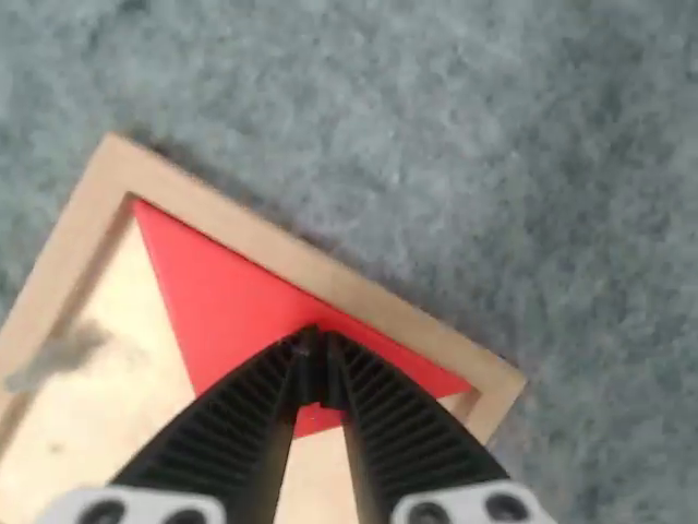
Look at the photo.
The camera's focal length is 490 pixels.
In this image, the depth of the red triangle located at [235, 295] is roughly 11.9 centimetres.
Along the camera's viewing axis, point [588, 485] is 14.6 centimetres out.
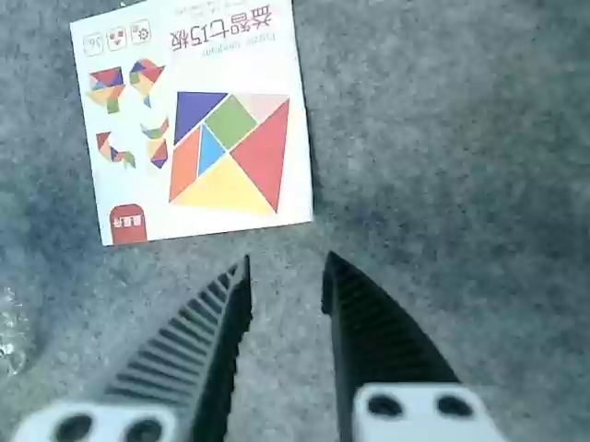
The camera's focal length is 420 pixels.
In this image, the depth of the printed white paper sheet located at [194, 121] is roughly 17.7 centimetres.
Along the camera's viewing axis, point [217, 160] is 17.6 centimetres out.
